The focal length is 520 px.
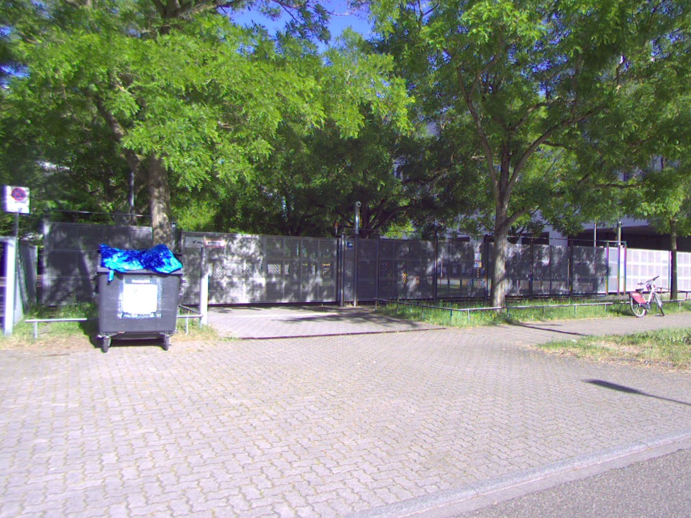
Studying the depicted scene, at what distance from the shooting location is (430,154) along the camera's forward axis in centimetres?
1877

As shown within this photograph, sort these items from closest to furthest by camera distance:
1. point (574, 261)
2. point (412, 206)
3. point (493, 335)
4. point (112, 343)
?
point (112, 343) → point (493, 335) → point (412, 206) → point (574, 261)

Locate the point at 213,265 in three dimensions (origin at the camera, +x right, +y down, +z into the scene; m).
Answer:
(-3.86, 0.20, 15.51)

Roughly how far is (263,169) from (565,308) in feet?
38.9

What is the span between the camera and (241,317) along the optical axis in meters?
12.4

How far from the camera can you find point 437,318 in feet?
41.0

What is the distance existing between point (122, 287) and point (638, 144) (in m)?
11.8

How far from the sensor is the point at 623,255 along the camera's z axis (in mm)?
24528

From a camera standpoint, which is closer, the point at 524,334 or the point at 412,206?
the point at 524,334

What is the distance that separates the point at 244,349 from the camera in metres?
8.35

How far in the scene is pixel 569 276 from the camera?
73.6ft

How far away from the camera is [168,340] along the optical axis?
29.0 feet

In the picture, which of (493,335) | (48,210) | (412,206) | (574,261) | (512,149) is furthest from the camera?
(574,261)

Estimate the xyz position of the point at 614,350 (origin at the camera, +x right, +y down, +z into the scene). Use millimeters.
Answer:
(4546, 1486, 8417)

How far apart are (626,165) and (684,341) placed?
9285mm

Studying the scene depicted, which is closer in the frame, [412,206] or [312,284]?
[312,284]

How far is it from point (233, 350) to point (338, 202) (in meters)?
12.1

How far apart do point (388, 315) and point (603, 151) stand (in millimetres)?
6448

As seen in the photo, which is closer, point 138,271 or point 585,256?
point 138,271

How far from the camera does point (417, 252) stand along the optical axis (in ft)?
61.5

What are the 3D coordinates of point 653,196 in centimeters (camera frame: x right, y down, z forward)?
(862, -168, 1389)

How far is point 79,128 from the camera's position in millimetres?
17557

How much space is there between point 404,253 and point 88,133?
11.2 metres
